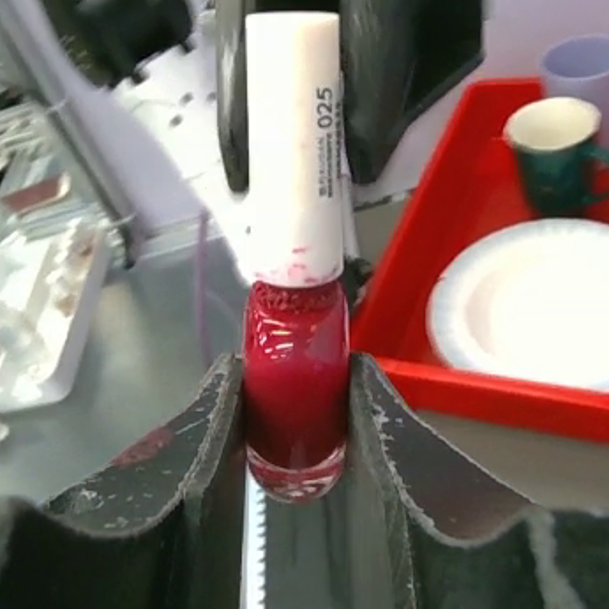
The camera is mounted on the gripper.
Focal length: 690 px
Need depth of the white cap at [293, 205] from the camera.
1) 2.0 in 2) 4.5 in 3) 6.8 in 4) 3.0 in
2
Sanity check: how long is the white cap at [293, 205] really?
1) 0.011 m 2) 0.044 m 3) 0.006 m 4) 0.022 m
2
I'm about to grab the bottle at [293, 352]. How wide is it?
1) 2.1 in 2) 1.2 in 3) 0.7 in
3
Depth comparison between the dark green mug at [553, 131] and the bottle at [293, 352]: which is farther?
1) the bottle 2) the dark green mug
2
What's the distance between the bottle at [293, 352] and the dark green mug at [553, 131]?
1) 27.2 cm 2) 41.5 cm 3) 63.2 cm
3
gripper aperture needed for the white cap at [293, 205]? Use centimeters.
1.5 cm.
